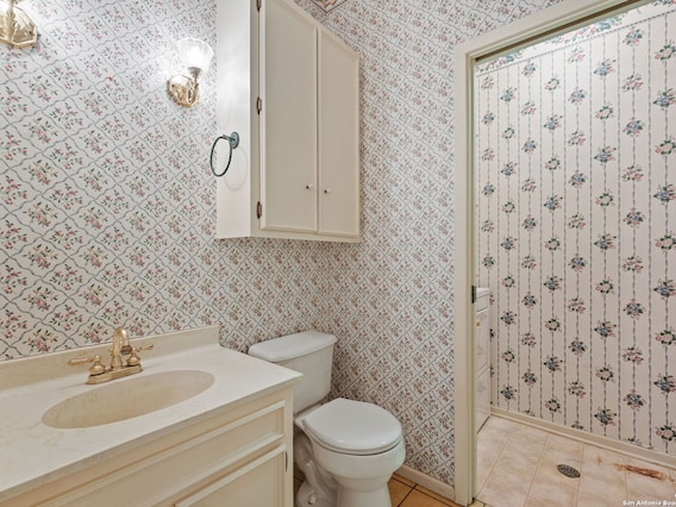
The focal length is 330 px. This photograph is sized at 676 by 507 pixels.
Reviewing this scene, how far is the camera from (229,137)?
1405mm

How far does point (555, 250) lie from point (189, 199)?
7.40 ft

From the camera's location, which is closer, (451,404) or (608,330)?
(451,404)

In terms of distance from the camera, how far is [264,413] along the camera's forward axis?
1033 mm

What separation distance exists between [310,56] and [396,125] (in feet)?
1.83

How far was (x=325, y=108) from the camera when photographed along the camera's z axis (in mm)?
1694

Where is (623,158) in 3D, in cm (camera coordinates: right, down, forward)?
(172, -57, 196)

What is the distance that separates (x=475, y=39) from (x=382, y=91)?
52cm

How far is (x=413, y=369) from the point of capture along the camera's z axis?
1.72 metres

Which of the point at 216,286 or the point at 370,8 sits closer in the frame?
the point at 216,286

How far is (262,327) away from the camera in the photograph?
5.53 ft

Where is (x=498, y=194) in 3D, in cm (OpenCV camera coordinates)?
(120, -44, 244)

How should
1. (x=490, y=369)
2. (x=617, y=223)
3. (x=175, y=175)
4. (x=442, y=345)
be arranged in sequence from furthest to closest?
(x=490, y=369), (x=617, y=223), (x=442, y=345), (x=175, y=175)

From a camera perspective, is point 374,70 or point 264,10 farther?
point 374,70

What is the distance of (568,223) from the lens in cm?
215

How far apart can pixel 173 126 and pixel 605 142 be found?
7.99ft

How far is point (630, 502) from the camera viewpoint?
1.56 metres

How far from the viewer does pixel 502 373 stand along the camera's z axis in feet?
7.90

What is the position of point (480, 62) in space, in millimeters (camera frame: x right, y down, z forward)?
(672, -901, 1541)

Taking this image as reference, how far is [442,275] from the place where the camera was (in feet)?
5.31

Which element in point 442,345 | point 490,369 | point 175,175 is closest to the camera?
point 175,175

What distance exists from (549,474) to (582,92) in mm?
2307

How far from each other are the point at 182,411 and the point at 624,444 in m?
2.48
